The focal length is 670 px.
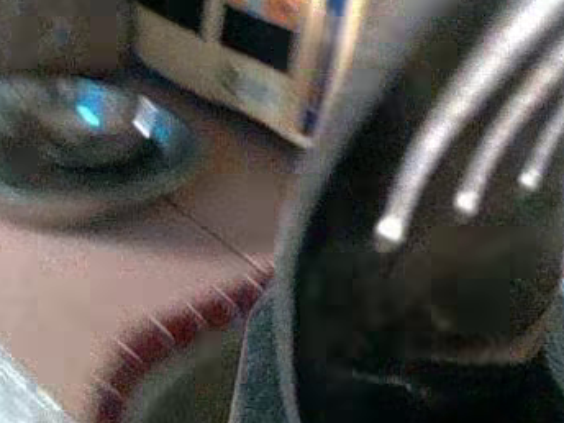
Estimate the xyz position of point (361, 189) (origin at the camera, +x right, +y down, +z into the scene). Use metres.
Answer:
(0.010, -0.003, 0.080)

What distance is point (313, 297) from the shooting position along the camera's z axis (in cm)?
7.5

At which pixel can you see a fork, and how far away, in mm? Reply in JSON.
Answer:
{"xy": [551, 107], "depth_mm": 76}

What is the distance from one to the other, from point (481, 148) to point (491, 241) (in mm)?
11

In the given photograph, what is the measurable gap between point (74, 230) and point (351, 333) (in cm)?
31.5

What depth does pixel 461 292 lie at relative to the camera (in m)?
0.074

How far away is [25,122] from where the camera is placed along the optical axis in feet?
1.438

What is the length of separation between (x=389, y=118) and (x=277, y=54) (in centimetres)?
38.3

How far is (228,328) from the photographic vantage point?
334mm

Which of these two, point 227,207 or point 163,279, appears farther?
point 227,207

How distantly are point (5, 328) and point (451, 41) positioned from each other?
0.874 ft

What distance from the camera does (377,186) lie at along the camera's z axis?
80 mm

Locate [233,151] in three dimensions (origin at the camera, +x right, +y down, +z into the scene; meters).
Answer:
(-0.034, -0.044, 0.483)

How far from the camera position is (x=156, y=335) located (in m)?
0.307

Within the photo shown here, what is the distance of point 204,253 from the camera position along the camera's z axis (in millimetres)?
368

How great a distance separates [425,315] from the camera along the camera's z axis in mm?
73

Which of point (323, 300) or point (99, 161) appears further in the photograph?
point (99, 161)
